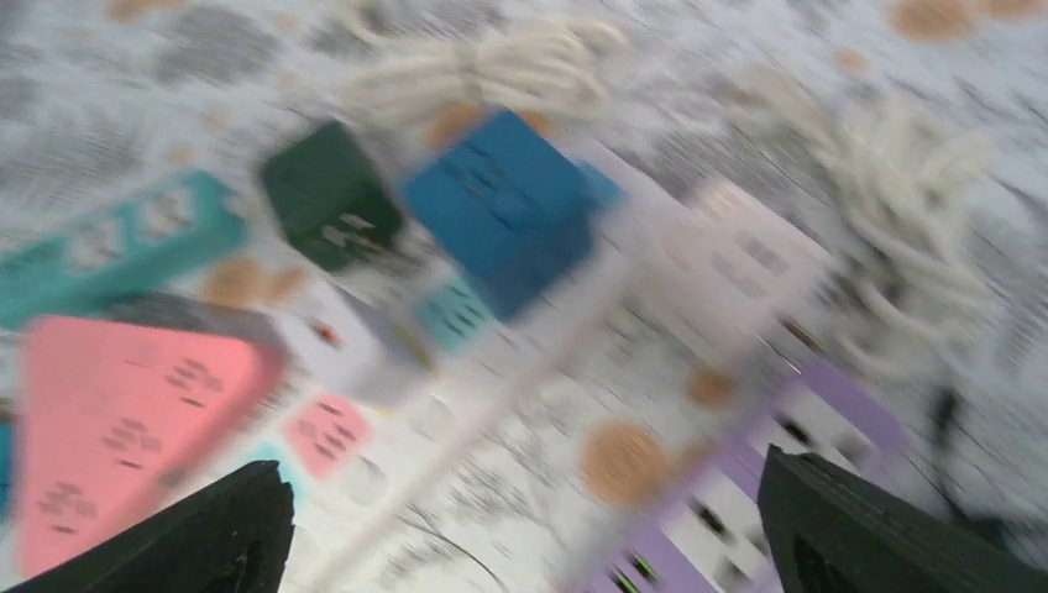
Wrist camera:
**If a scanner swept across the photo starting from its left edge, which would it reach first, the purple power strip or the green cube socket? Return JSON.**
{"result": "the green cube socket"}

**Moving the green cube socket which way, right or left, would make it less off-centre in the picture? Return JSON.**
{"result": "right"}

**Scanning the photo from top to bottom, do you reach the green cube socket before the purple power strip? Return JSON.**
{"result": "yes"}

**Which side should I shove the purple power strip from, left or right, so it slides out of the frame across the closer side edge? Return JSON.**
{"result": "left"}

